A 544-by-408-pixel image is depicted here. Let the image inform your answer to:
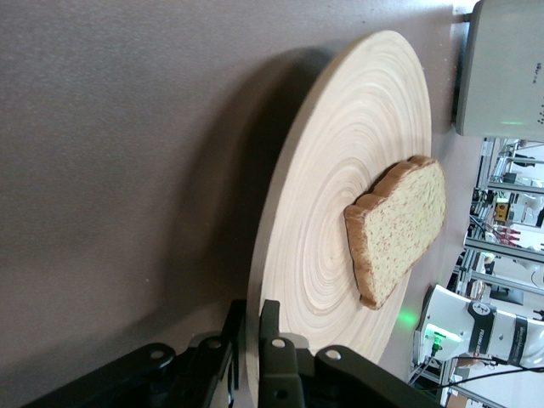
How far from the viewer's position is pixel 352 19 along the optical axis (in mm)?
251

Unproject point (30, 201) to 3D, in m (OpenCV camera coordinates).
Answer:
(-0.078, -0.002, 0.104)

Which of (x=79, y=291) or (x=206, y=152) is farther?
(x=206, y=152)

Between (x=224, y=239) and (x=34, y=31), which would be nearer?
(x=34, y=31)

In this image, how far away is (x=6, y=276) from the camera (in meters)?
0.102

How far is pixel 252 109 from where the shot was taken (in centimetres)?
17.9

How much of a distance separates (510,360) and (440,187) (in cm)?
64.5

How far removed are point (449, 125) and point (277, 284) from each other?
604 millimetres

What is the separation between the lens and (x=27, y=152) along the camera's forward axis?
10.1 centimetres

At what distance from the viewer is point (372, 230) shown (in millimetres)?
274

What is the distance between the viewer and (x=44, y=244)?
109 mm

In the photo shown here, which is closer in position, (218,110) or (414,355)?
(218,110)

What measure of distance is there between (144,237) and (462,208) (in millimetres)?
1197

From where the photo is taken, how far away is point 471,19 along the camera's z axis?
22.62 inches

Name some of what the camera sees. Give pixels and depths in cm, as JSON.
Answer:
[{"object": "toast", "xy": [399, 226], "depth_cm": 31.0}]

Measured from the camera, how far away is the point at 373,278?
29.4 cm

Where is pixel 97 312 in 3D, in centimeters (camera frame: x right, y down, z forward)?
(-7.0, 4.1, 12.9)

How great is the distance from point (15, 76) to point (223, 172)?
9.2cm
